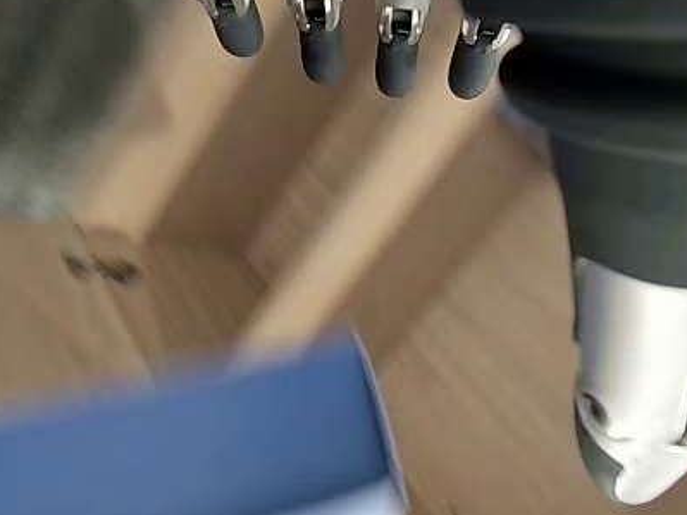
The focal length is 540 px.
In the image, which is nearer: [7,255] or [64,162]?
[7,255]

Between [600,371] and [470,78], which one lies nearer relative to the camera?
[600,371]

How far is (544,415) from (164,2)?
2.446 feet

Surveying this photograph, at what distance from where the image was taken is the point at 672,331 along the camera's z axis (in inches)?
2.66

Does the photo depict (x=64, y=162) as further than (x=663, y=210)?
Yes

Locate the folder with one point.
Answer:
(92, 490)

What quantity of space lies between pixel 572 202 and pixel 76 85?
0.842 meters

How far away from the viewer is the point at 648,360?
0.071 metres

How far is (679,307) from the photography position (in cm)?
6.5

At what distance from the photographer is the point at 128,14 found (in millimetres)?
744

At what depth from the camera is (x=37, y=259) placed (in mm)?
722

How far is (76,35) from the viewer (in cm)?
72.0

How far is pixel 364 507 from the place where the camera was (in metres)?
0.119

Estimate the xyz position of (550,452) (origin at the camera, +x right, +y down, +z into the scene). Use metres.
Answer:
(0.269, 0.252, 0.706)

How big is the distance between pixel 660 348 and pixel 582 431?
0.071 ft

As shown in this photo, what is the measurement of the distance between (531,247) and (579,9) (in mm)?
745

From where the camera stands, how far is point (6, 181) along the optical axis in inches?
31.29

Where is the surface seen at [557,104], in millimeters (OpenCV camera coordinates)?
(25, -18, 61)
